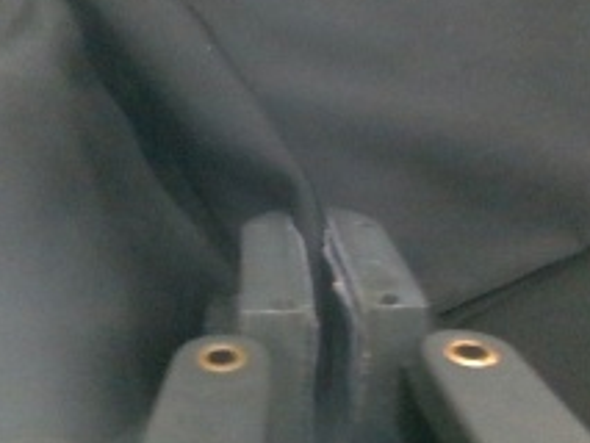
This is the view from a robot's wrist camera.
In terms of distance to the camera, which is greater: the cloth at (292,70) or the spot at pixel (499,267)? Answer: cloth at (292,70)
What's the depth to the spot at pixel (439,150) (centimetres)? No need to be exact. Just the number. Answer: 14
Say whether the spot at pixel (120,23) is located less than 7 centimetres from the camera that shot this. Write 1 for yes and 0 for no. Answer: 0
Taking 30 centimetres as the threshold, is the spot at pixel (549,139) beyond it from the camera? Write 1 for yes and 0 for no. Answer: 0
